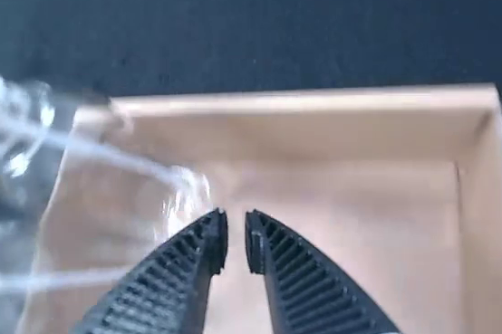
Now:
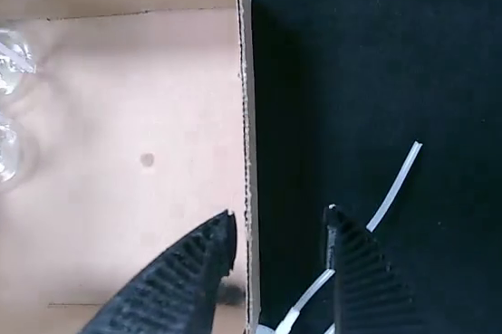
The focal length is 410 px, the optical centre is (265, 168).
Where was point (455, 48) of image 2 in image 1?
out of view
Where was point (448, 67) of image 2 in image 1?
out of view
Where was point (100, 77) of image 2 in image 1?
hidden
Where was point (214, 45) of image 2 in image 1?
[420, 205]
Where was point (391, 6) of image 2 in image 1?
out of view
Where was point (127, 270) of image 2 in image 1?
out of view
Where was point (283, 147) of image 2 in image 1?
out of view
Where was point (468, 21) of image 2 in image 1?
out of view
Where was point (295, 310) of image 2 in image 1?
out of view
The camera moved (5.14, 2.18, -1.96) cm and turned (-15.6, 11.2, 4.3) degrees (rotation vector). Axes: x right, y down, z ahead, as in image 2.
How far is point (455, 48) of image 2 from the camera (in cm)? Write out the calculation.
Match in image 1: out of view, so can't triangulate
Depth by eye ≈ 18.3 cm
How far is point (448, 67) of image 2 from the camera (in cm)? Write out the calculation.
Match in image 1: out of view, so can't triangulate
Depth by eye ≈ 18.3 cm
